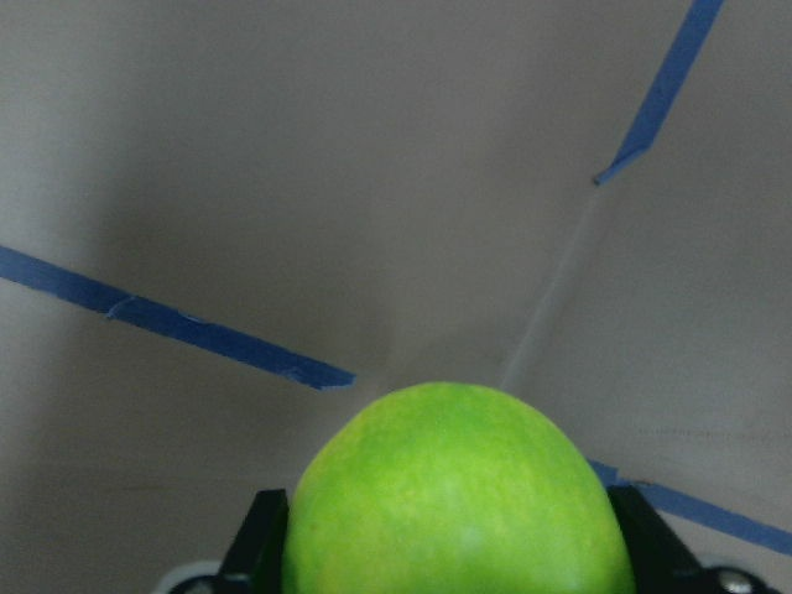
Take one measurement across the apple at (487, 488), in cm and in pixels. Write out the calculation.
Actual size ~ 7.8 cm
Opposite edges: (297, 488), (603, 488)
Size in the image = 603 - 297 = 306 px
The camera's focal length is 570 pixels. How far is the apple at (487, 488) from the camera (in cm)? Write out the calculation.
Depth = focal length * actual size / size in the image = 570 * 7.8 / 306 = 14.5 cm
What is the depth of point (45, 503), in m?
0.178
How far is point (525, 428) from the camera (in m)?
0.149
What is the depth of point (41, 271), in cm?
16.2
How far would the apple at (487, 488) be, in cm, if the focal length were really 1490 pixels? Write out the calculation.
Depth = focal length * actual size / size in the image = 1490 * 7.8 / 306 = 38.0 cm
